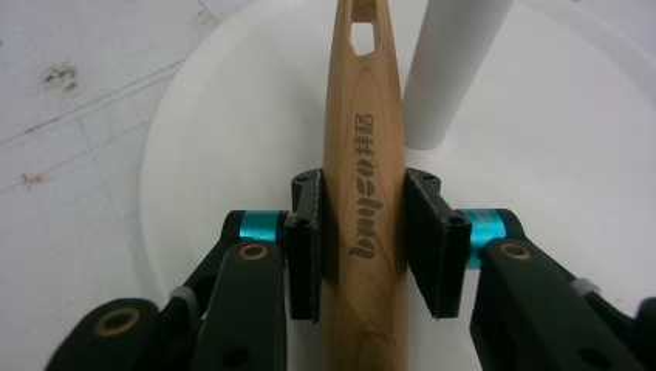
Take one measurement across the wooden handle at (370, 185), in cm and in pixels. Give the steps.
True size ≈ 1.9 cm
Opposite edges: (325, 185), (401, 185)
Apparent size = 401 - 325 = 76 px
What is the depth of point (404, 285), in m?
0.08
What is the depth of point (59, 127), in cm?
14.6
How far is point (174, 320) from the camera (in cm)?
6.1
